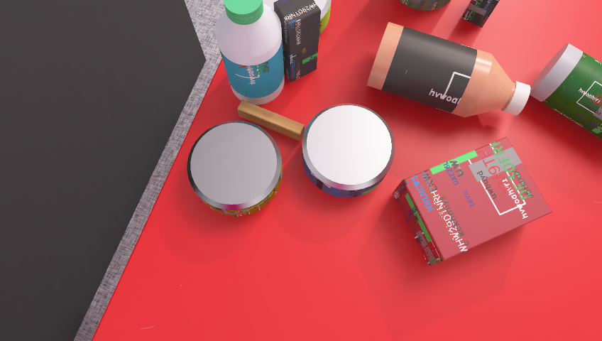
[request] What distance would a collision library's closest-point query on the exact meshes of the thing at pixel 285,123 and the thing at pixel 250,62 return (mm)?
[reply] Roughly 5 millimeters
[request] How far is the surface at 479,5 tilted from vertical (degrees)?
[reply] Roughly 0 deg
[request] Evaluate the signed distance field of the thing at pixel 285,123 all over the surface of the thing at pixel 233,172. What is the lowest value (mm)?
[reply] Roughly 12 millimeters
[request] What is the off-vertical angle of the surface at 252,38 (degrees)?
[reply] Roughly 31 deg
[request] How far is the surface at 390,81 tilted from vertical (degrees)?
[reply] Roughly 17 deg
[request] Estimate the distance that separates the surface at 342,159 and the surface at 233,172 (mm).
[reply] Roughly 97 millimeters
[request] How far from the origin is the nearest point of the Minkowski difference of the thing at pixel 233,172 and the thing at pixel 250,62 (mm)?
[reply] Roughly 32 millimeters
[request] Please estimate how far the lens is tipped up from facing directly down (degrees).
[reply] Roughly 18 deg
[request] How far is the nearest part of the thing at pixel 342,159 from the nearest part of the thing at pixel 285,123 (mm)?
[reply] Roughly 4 millimeters
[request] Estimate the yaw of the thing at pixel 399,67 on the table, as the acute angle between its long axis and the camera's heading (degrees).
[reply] Roughly 71 deg
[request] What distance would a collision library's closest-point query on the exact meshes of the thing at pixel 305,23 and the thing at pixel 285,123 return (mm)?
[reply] Roughly 44 millimeters
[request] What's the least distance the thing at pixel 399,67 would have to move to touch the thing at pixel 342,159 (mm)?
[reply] Roughly 26 millimeters
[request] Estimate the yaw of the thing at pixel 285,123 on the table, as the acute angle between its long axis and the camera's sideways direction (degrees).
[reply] Roughly 24 deg
